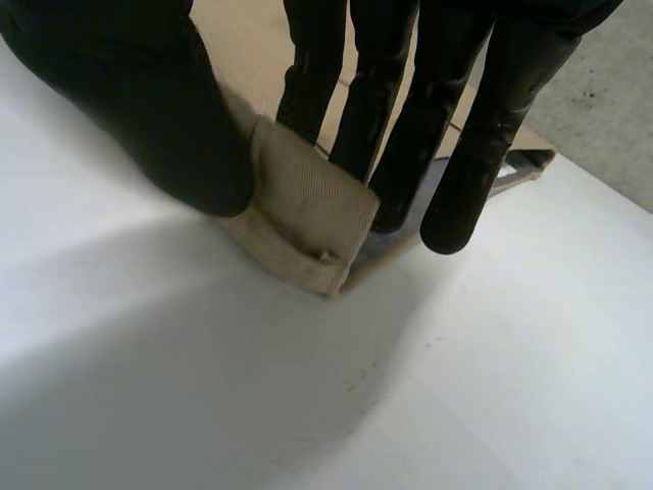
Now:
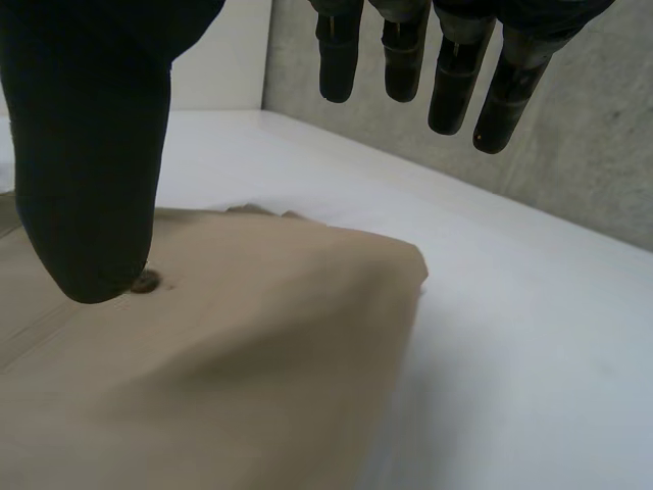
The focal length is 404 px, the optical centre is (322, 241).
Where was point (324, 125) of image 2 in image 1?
out of view
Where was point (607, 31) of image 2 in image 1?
out of view
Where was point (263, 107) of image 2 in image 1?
out of view
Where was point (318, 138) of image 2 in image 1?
out of view
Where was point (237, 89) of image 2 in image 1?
out of view
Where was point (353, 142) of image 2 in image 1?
out of view
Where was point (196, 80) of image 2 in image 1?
out of view
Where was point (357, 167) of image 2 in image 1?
out of view
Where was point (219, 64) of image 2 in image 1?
out of view
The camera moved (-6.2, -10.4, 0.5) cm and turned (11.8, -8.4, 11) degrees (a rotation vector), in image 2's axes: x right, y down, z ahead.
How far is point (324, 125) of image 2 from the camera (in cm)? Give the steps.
Same point in image 1: out of view, so can't triangulate
Depth ≈ 83.5 cm
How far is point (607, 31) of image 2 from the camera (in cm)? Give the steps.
Same point in image 1: out of view, so can't triangulate
Depth ≈ 50.4 cm
